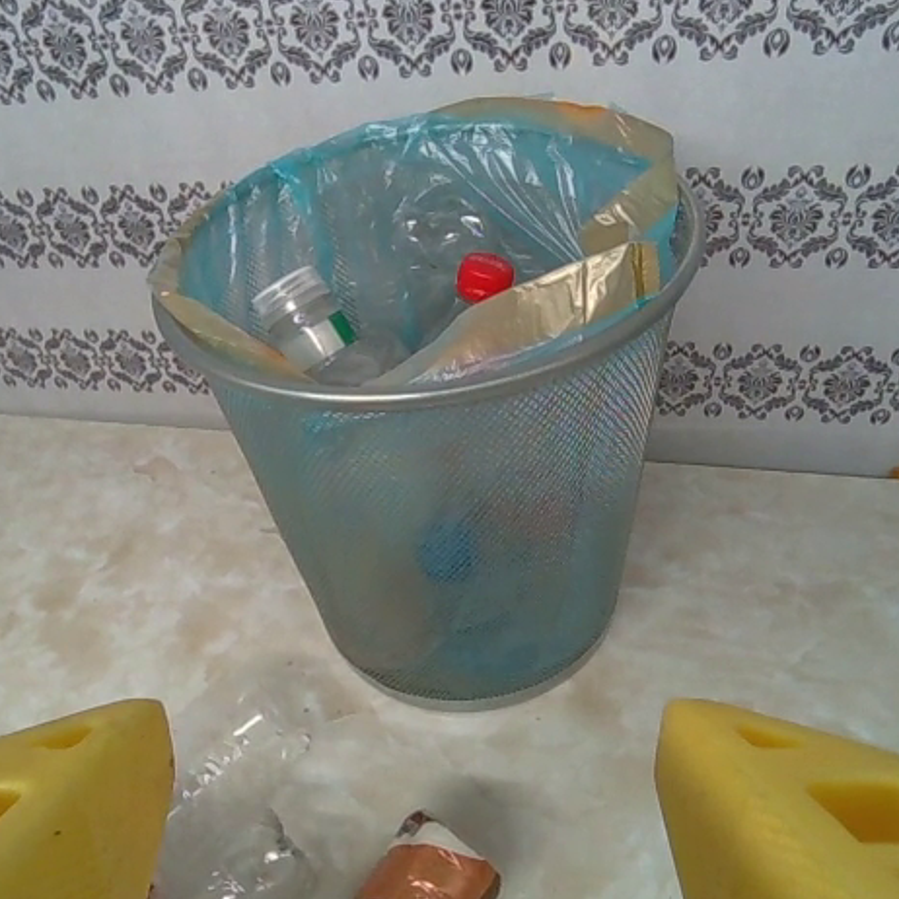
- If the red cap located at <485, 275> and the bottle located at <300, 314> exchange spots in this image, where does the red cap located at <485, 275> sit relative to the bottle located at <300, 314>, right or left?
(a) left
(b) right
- (a)
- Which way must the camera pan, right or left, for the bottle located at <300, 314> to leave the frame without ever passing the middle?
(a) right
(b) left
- (a)
